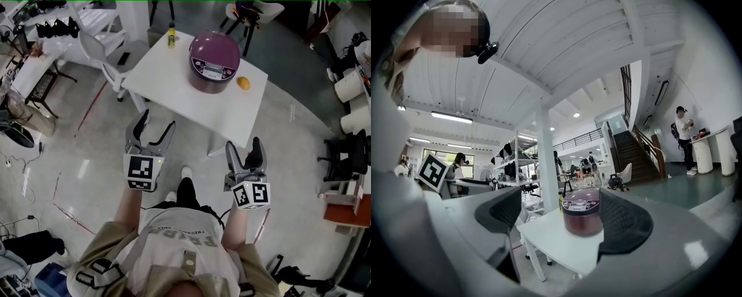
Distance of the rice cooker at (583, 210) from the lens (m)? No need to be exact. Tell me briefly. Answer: Looks like 0.3 m.
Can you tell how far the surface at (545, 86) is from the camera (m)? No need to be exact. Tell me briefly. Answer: Looks like 1.6 m.
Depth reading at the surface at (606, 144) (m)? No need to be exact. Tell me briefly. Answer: It's about 2.7 m away.
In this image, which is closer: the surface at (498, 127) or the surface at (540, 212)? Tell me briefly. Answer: The surface at (540, 212) is nearer the lens.
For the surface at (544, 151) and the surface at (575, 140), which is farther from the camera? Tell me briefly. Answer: My answer is the surface at (575, 140).
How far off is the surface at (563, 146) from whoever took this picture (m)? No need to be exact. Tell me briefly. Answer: About 7.8 m.
